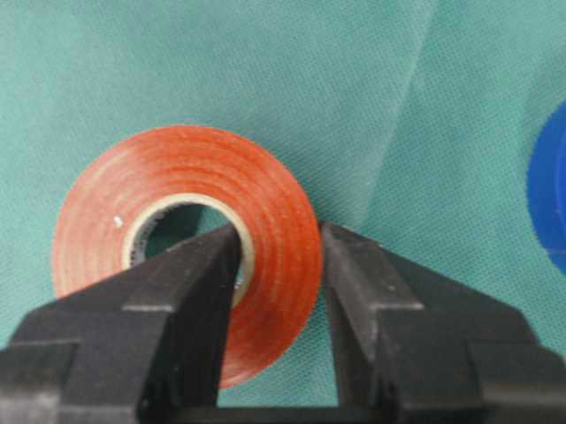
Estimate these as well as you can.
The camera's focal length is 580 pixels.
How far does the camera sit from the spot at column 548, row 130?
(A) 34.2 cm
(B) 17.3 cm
B
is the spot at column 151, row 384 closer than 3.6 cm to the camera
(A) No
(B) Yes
A
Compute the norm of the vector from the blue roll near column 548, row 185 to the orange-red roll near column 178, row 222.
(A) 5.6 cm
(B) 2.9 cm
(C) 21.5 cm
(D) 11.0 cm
D
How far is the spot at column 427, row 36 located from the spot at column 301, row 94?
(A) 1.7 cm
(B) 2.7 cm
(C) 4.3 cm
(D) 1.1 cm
C
